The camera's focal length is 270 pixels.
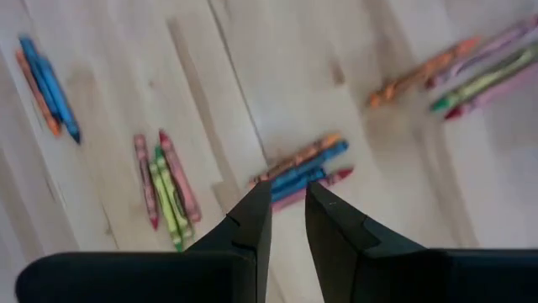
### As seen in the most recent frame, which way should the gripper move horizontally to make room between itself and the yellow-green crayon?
Right

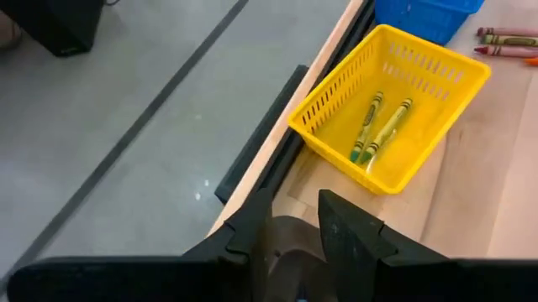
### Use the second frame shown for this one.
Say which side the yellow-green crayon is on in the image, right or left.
Right

